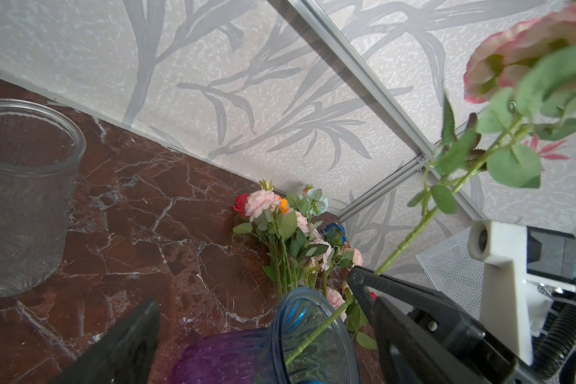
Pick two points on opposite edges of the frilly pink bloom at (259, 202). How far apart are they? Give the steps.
Real size ≈ 7.6 cm
Opposite edges: (245, 211), (275, 193)
Size in pixels = √((275 - 245)² + (211 - 193)²) = 35 px
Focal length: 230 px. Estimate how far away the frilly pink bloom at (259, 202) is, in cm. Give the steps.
Distance = focal length · real size / size in pixels = 230 · 7.6 / 35 = 49.9 cm
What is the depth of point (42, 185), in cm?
16.5
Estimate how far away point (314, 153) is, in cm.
69.5
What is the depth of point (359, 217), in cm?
90.8
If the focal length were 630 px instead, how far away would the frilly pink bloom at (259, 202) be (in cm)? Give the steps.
Distance = focal length · real size / size in pixels = 630 · 7.6 / 35 = 136.8 cm
